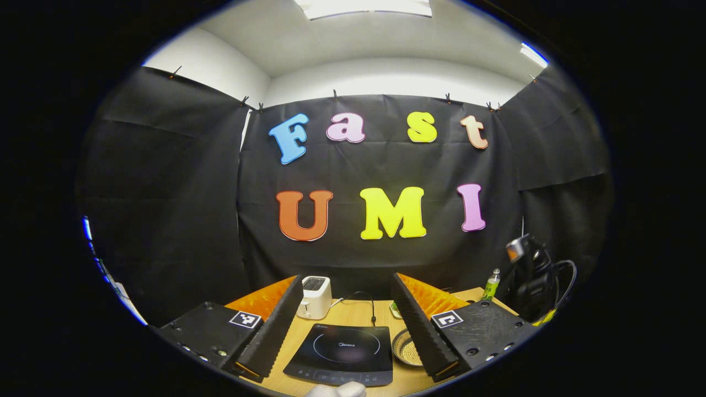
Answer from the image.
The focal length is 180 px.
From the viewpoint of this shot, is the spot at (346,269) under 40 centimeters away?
no

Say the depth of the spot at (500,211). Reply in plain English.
Around 82.3 centimeters.

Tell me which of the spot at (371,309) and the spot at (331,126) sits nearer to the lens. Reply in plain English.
Pretty sure it's the spot at (371,309).

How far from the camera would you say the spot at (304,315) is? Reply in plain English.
55.8 centimeters from the camera.

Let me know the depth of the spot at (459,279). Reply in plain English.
Maybe 81.6 centimeters.

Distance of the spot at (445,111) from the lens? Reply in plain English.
Roughly 94.2 centimeters.

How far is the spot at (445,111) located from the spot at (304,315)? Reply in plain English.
Close to 154.2 centimeters.

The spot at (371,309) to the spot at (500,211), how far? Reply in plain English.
Approximately 100.9 centimeters.

